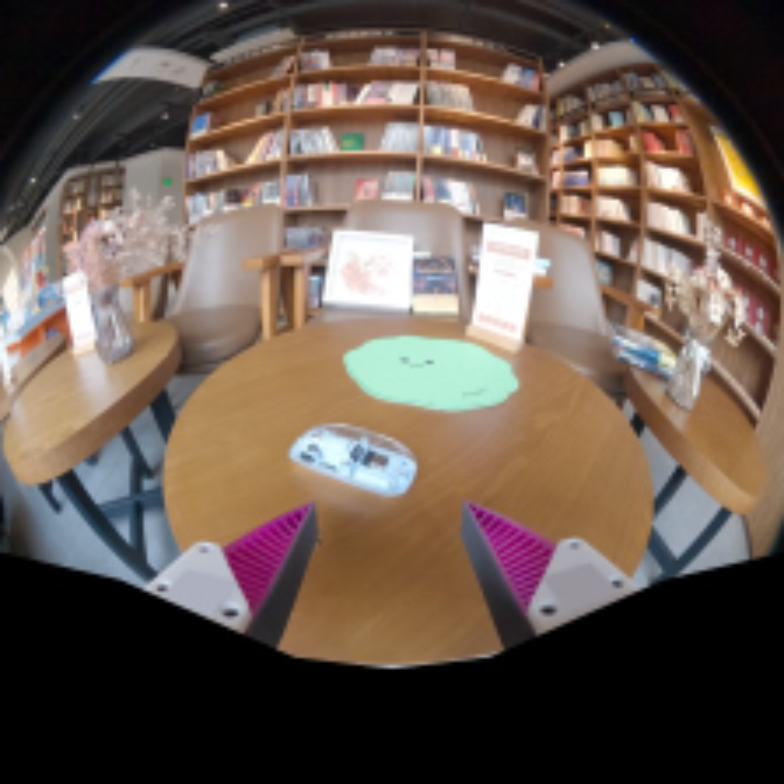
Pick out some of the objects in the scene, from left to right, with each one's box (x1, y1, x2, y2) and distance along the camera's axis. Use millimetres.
brown leather chair: [164, 203, 284, 374]; 1057 mm
brown leather chair: [315, 200, 472, 322]; 1051 mm
white picture frame: [322, 231, 413, 312]; 1007 mm
book: [340, 133, 364, 150]; 1564 mm
green mouse pad: [343, 336, 518, 413]; 425 mm
book: [354, 178, 378, 200]; 1806 mm
book: [413, 252, 458, 315]; 996 mm
white sign stand: [466, 224, 539, 354]; 467 mm
book: [504, 192, 528, 220]; 1742 mm
brown leather chair: [514, 217, 626, 402]; 1094 mm
book: [595, 259, 612, 287]; 2412 mm

